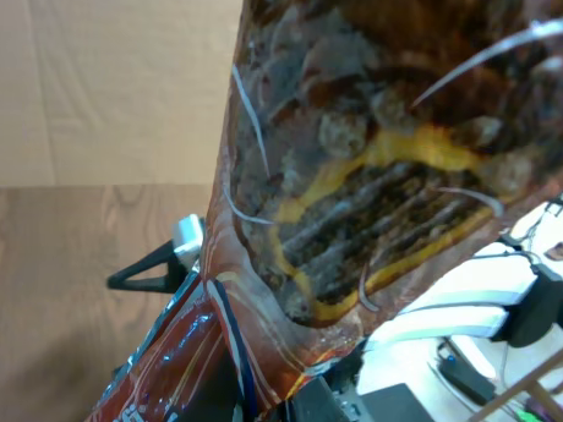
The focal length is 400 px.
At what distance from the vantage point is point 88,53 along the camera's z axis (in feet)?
2.264

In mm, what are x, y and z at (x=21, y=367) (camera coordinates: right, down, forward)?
(-322, 194, 472)

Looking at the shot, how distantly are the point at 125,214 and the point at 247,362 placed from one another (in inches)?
30.31

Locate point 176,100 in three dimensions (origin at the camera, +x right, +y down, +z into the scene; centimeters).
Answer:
(-21.5, -22.5, 80.0)

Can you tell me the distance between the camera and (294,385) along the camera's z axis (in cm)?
6.7

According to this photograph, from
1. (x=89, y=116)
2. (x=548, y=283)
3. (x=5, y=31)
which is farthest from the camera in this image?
(x=89, y=116)

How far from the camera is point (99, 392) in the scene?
0.470 m

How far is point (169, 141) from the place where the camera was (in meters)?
0.847

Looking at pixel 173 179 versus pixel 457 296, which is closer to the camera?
pixel 457 296

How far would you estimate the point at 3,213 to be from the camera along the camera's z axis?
0.705 meters

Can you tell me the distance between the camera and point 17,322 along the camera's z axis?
524 millimetres

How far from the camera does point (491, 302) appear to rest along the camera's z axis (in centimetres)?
49.9

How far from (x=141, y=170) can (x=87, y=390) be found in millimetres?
508

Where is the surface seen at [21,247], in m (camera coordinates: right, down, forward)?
(-0.439, 0.062, 0.643)

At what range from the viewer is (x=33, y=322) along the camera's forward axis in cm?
53.0

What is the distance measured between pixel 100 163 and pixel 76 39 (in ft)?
0.819

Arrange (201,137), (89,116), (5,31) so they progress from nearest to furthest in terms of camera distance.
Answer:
(5,31) → (89,116) → (201,137)

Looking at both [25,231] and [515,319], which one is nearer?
[515,319]

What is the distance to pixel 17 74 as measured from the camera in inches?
26.38

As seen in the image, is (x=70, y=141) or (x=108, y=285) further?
(x=70, y=141)

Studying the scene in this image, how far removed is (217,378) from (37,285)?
25.04 inches

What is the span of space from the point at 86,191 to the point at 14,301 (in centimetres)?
32.3

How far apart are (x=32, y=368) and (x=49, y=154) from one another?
45.8 cm
